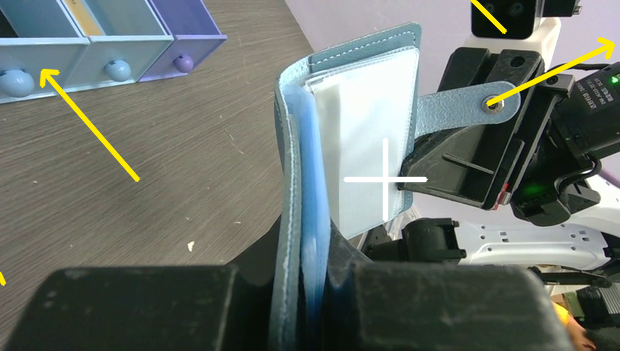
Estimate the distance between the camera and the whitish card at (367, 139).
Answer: The range from the camera to the whitish card at (367, 139) is 5.8 in.
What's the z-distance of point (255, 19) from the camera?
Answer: Point (255, 19) appears at a camera distance of 21.8 in.
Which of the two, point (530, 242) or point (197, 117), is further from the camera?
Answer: In this photo, of point (530, 242) and point (197, 117), the more distant one is point (530, 242).
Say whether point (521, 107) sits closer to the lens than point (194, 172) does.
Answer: yep
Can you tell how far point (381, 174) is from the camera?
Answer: From the viewpoint of this photo, point (381, 174) is 6.4 in away.
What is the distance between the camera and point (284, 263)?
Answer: Point (284, 263) has a depth from the camera of 2.8 in.
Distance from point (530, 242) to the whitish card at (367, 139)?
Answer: The 3D distance between the whitish card at (367, 139) and point (530, 242) comes to 16.5 in.
